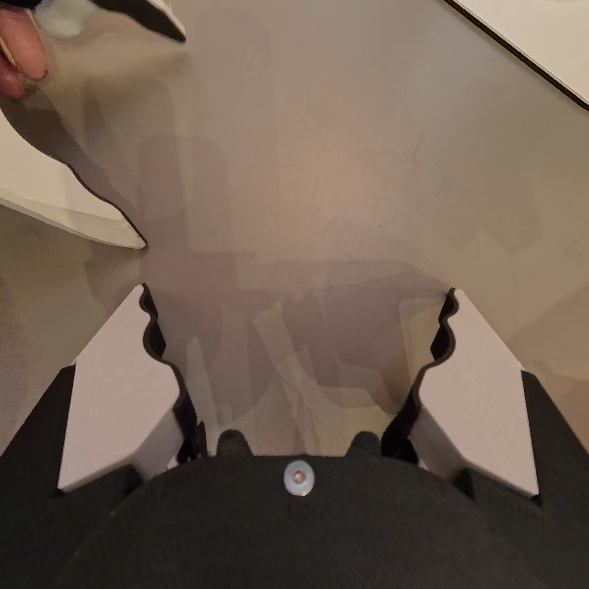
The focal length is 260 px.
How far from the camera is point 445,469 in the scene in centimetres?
5.9

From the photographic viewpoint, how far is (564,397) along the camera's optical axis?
0.418 ft

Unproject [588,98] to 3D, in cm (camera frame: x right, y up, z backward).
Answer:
(17.7, 11.7, -15.6)

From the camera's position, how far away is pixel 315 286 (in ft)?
0.461

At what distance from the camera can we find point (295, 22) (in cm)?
17.3

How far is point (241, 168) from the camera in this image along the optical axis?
0.154m

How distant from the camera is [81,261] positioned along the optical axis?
0.144 metres

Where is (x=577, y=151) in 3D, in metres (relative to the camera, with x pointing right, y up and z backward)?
(0.169, 0.084, -0.153)

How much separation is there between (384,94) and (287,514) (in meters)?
0.208

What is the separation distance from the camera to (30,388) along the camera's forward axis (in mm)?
131

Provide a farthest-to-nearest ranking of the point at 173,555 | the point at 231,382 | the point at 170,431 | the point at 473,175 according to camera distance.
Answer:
the point at 473,175 → the point at 231,382 → the point at 170,431 → the point at 173,555

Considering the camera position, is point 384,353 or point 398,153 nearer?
point 384,353

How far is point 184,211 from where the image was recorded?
0.149 metres

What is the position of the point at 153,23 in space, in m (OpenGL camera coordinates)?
(-0.079, 0.151, -0.150)

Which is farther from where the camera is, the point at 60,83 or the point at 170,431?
the point at 60,83

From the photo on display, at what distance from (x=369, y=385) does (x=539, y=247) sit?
122 millimetres

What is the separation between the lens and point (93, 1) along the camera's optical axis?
0.134 metres

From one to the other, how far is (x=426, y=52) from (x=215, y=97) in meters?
0.137

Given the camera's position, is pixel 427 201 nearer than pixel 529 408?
No

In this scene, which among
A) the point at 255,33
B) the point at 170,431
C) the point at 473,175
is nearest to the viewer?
the point at 170,431

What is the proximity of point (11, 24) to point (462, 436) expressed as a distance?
0.253 metres

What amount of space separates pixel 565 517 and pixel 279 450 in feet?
0.339

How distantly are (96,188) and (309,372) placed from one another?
15.9cm
